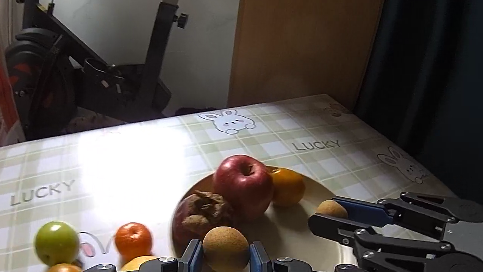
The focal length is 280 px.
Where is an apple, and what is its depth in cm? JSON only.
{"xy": [241, 178], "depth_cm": 26.3}
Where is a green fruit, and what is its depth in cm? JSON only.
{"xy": [56, 241], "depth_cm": 20.7}
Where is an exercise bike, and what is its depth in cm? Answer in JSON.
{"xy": [50, 87], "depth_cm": 94.5}
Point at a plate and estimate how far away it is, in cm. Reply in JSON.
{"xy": [283, 232], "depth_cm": 28.5}
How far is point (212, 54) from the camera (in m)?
1.176
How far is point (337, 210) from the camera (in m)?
0.185
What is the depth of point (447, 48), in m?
0.363
